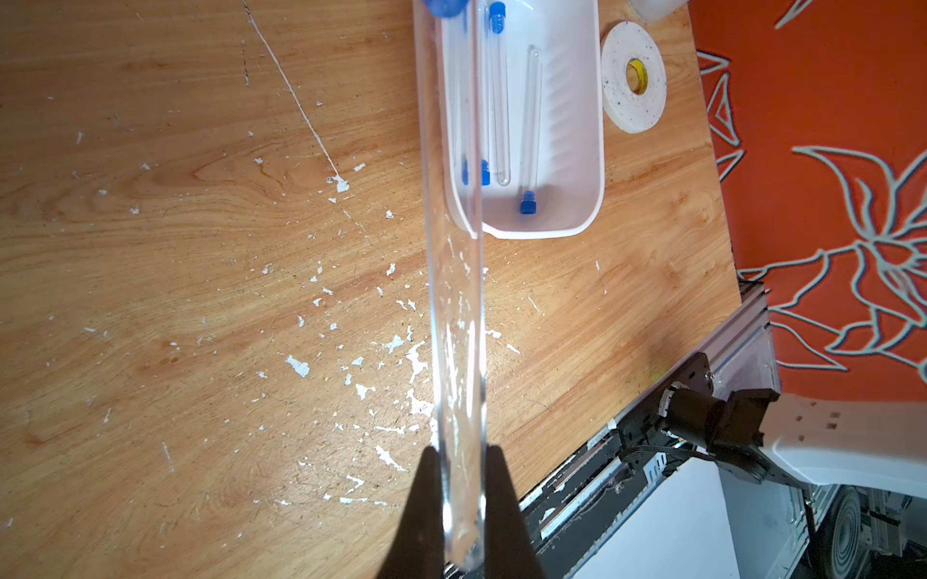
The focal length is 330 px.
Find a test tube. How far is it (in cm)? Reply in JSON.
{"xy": [532, 89], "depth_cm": 34.3}
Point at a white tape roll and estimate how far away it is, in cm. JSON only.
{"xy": [629, 47], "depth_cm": 40.1}
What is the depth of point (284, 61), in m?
0.25
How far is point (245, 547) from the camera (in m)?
0.24
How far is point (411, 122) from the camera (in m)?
0.29
